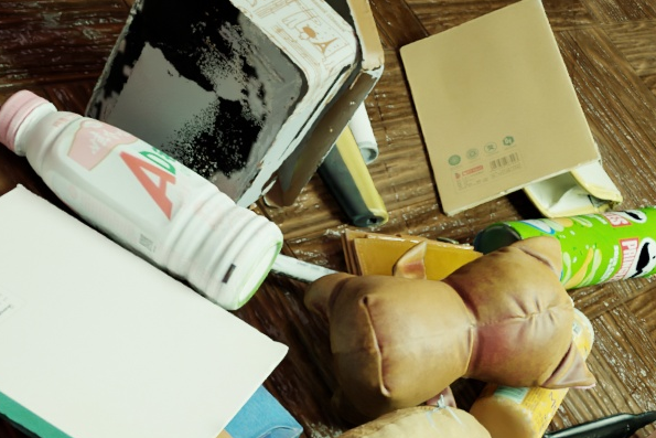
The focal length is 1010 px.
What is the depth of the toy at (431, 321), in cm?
72.8
